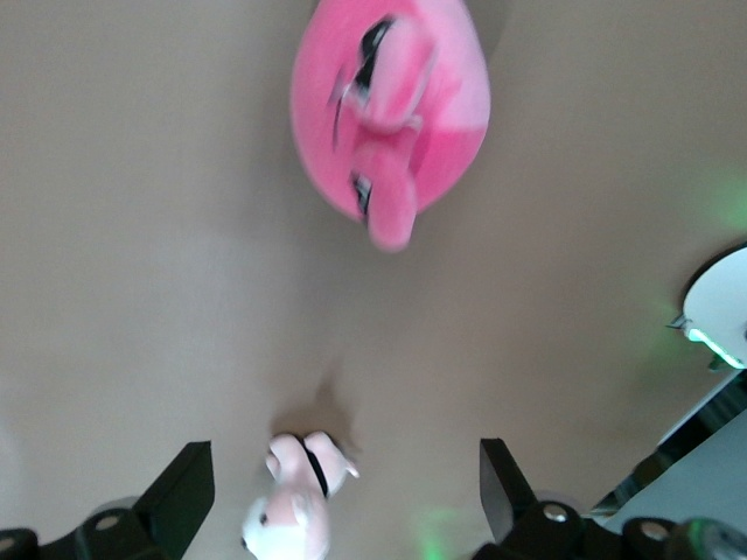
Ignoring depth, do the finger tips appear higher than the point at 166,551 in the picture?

Yes.

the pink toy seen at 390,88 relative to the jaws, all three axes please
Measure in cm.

Looks like 1.9 cm right, 15.3 cm up and 9.3 cm forward.

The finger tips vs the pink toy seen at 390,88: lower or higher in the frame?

The finger tips are lower in the frame.

